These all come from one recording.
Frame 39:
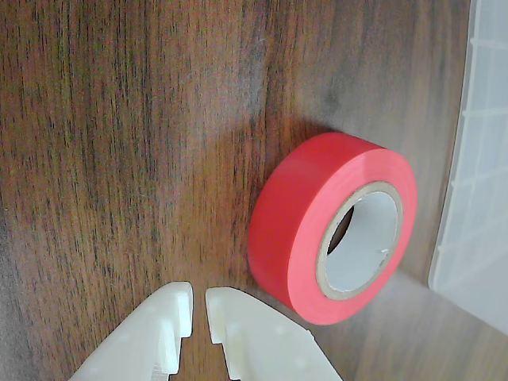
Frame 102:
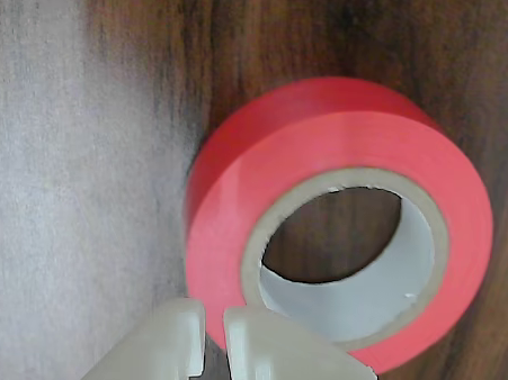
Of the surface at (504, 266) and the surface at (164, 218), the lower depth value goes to the surface at (164, 218).
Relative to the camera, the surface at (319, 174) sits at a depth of 12.9 cm.
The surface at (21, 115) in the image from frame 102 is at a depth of 14.7 cm.
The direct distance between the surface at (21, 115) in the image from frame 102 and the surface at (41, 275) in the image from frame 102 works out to 5.9 cm.
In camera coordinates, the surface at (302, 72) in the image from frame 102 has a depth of 15.3 cm.
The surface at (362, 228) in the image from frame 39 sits 20.2 cm from the camera.
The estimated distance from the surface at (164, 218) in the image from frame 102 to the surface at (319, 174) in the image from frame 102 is 6.3 cm.
